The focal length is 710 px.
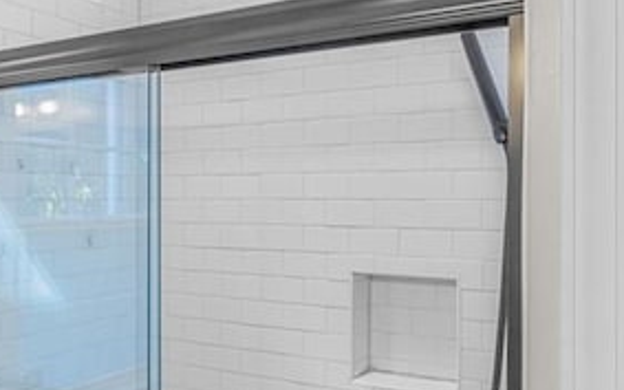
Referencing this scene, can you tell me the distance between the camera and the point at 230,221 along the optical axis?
2295mm

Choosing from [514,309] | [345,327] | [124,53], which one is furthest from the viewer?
[345,327]

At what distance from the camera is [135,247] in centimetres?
137

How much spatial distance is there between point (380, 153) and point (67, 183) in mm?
864

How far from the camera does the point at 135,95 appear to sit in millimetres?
1371

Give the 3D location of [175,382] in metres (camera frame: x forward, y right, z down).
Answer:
(2.39, -0.44, 0.62)

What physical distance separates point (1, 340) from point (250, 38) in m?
1.01

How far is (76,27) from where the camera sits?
7.67ft

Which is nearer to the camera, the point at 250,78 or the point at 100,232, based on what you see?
the point at 100,232

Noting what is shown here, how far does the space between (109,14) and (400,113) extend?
110cm

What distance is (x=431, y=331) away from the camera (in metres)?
2.02

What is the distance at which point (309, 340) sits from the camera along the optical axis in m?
2.13

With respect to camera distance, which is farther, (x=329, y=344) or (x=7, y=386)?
(x=329, y=344)

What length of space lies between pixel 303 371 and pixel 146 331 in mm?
890

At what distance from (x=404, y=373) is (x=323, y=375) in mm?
243

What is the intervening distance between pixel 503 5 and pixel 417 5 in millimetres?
129

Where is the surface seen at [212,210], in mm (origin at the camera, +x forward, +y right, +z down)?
(2329, -310, 49)

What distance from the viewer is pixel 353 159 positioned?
2067 mm

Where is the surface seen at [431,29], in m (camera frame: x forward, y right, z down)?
(0.96, 0.17, -0.23)

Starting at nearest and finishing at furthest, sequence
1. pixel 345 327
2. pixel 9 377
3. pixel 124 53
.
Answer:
pixel 124 53
pixel 9 377
pixel 345 327

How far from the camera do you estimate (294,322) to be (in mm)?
2162

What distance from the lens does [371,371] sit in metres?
2.11
